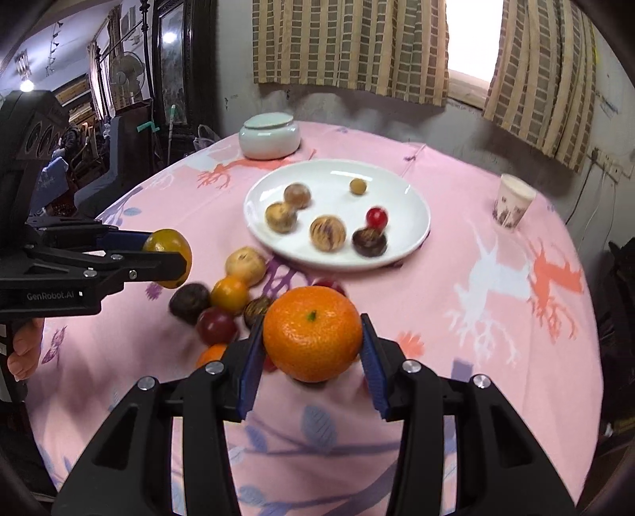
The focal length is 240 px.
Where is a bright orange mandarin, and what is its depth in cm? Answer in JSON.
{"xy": [312, 328], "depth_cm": 9.2}
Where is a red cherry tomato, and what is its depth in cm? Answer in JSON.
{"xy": [378, 215], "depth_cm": 30.2}
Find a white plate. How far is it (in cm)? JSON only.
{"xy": [327, 178], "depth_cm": 40.6}
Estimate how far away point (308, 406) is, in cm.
17.7
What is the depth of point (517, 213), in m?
0.29
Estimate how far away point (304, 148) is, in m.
0.51
